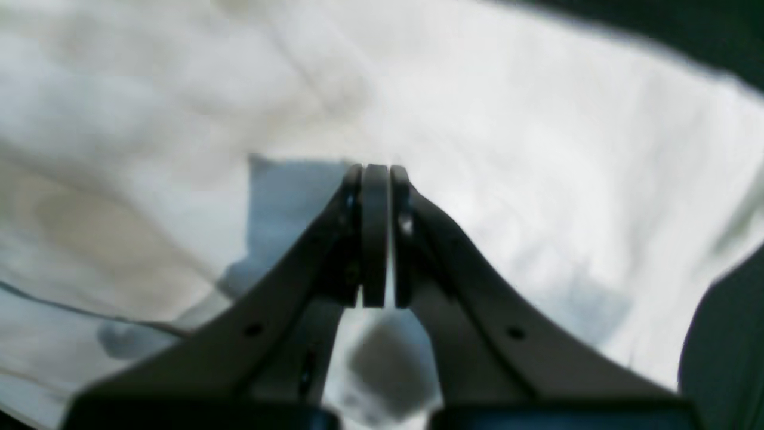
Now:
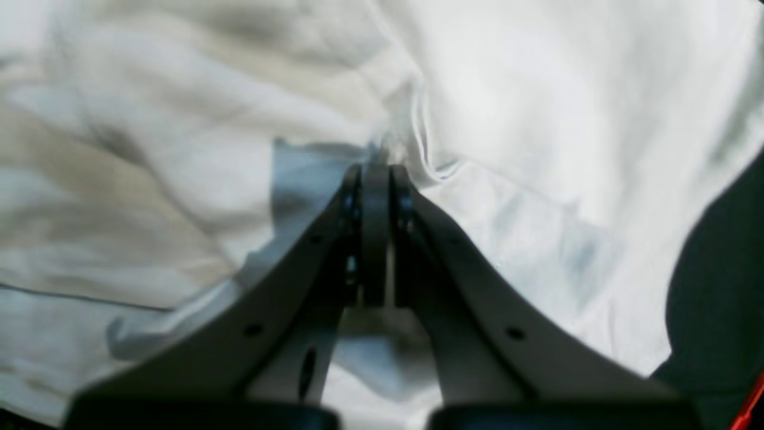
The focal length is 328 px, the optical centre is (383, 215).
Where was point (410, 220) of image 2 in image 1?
on the gripper
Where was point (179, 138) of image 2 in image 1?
hidden
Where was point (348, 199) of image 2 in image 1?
on the gripper
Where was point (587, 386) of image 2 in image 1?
on the gripper
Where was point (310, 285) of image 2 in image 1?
on the gripper
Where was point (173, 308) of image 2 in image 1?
hidden
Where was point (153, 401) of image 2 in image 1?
on the gripper
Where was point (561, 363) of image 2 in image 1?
on the gripper
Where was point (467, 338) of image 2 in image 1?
on the gripper
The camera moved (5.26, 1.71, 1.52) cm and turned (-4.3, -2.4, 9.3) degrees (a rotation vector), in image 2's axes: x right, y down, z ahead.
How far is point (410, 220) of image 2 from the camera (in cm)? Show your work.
Same point in image 1: it moves with the camera, so can't triangulate
Depth by eye ≈ 9.1 cm
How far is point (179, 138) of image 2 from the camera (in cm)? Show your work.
Same point in image 1: hidden, so can't triangulate
Depth by eye ≈ 10.7 cm
